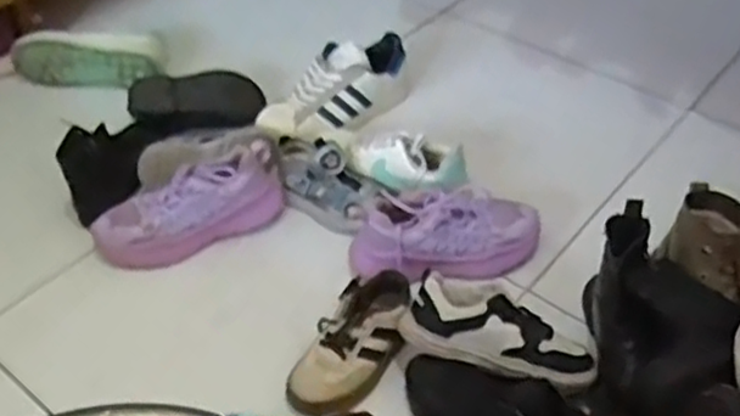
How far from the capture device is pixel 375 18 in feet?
5.058

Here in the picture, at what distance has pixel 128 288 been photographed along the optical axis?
1070mm

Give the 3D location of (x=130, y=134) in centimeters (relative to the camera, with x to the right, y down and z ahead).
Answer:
(-35.9, -11.1, 118.8)

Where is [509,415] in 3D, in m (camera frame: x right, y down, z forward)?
(0.146, 0.217, 0.829)

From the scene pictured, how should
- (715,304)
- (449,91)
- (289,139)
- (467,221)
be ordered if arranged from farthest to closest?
(449,91)
(289,139)
(467,221)
(715,304)

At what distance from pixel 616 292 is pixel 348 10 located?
0.892 m

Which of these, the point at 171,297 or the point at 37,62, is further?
the point at 37,62

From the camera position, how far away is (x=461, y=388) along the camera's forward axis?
2.772 ft

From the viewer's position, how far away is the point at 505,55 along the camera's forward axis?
4.799 ft

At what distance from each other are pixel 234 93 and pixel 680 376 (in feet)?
2.807

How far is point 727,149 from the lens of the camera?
1.232 m

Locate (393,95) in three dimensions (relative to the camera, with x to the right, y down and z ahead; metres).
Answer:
(0.039, -0.186, 1.307)

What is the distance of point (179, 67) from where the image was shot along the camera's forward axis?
4.509 ft

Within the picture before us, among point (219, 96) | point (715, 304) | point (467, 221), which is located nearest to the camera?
point (715, 304)

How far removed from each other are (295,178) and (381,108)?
9.65 inches

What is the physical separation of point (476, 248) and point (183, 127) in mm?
510

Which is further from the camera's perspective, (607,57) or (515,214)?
(607,57)

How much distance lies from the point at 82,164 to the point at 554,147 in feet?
2.684

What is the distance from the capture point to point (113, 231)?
1.045 m

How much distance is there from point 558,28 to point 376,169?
521 millimetres

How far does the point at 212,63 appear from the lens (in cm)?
142.6

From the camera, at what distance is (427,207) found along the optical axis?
1.030 meters
